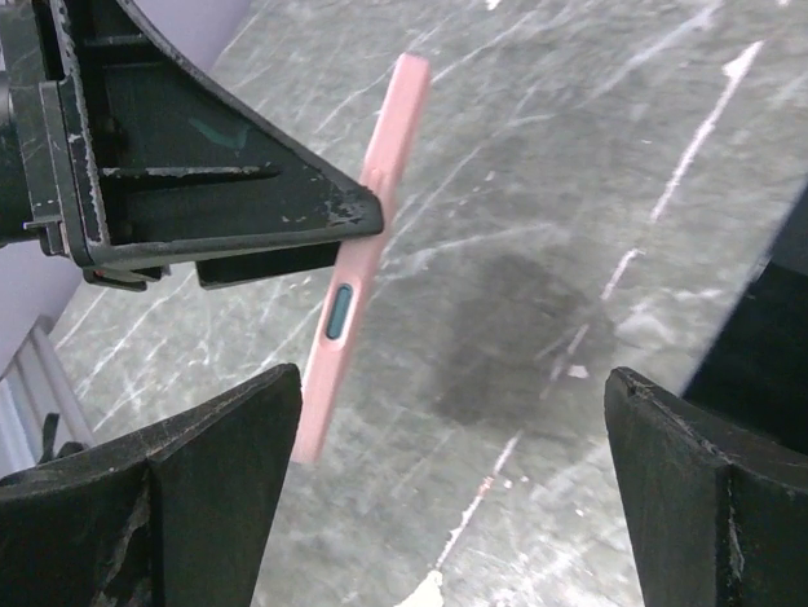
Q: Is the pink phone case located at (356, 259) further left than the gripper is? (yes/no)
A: Yes
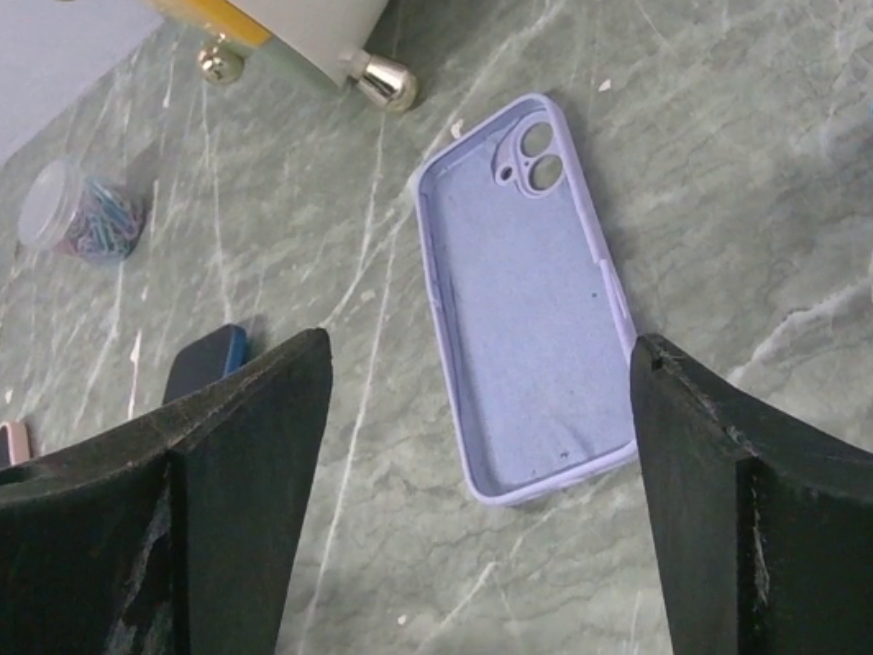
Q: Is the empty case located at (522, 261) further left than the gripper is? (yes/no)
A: No
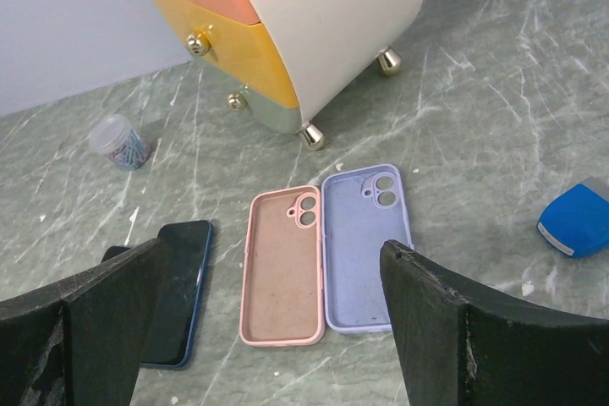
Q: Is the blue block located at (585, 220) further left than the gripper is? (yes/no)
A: No
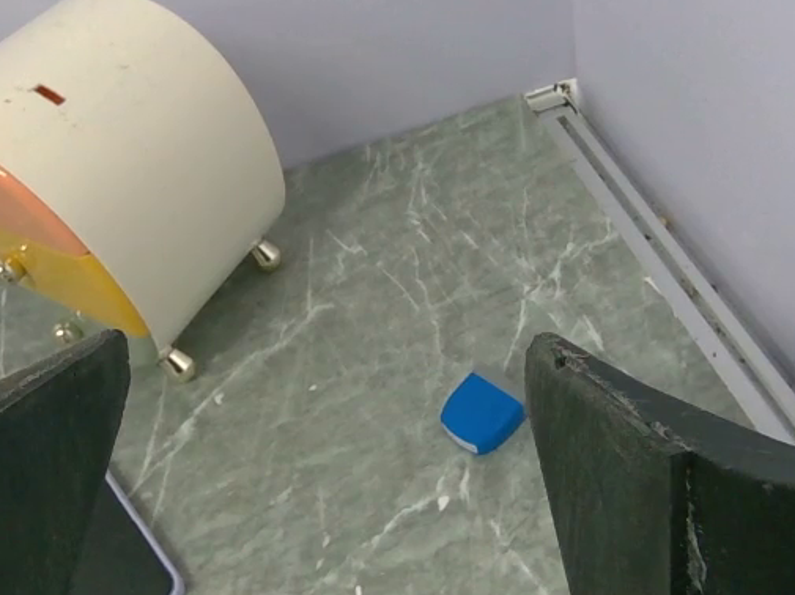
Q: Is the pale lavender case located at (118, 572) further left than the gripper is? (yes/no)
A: Yes
